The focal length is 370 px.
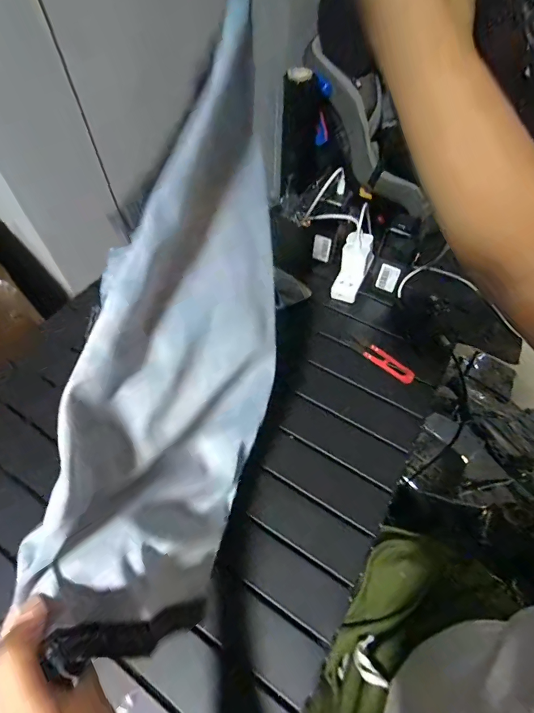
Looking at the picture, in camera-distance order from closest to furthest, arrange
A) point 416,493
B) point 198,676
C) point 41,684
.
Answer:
point 41,684, point 198,676, point 416,493

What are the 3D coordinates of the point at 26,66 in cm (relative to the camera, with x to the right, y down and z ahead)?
(-37.6, -45.3, 56.8)

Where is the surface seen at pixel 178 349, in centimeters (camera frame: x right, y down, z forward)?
(-6.4, -0.6, 26.6)

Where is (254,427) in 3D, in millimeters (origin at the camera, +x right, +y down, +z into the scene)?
(-13, 71, 368)

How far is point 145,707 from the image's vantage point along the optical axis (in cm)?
35.0

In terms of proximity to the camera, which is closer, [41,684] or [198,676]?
[41,684]

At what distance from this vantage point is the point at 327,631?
1.247 feet

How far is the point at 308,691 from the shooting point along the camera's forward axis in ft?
1.172

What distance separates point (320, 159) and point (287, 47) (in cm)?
31.5

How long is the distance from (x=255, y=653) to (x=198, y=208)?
0.419 m

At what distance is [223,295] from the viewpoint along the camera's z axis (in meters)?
0.296

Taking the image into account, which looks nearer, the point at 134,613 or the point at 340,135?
the point at 134,613

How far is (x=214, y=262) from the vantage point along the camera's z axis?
0.280 m

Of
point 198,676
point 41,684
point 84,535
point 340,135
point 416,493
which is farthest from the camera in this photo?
point 340,135

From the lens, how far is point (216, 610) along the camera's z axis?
0.390 metres

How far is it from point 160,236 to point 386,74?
187 mm

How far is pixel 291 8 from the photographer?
897 mm

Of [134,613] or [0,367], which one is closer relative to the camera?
[134,613]

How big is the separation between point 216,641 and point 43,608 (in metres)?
0.250

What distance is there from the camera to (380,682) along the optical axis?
0.381 metres

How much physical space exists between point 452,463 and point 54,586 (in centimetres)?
75.8

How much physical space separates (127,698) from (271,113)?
1314 millimetres

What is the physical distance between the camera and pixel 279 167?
1.235 m
